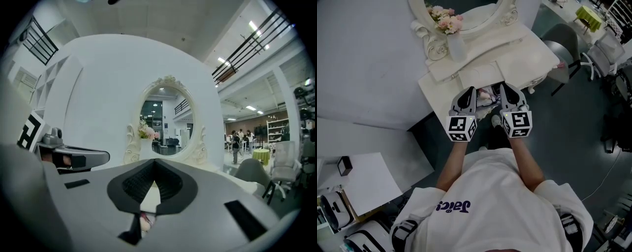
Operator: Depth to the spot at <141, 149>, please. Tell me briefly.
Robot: 17.0 inches.
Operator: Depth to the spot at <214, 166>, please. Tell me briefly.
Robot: 18.1 inches.
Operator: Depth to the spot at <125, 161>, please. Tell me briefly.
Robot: 18.0 inches.
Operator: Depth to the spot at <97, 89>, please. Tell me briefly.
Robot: 19.7 inches.
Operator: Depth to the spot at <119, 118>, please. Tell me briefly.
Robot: 19.9 inches.
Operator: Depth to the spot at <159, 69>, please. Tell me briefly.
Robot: 23.8 inches.
